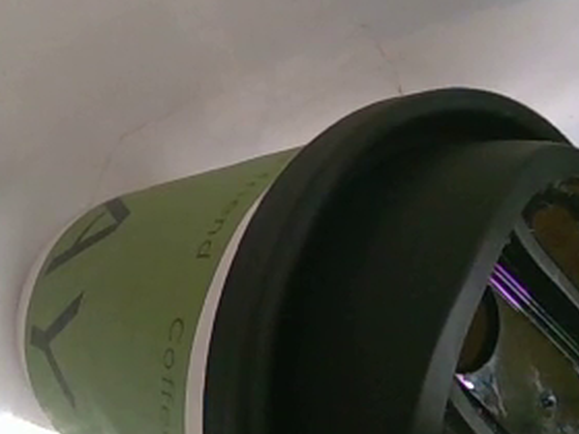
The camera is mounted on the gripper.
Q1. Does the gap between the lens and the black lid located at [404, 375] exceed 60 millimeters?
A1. yes

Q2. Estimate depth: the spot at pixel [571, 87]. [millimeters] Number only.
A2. 329

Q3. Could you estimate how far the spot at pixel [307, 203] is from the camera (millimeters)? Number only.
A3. 100

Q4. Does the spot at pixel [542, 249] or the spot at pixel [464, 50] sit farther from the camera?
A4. spot at pixel [464, 50]

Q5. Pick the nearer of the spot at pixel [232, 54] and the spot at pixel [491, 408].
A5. spot at pixel [491, 408]

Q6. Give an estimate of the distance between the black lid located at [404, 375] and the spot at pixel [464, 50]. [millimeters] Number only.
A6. 218

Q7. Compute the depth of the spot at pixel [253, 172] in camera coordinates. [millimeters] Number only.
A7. 124

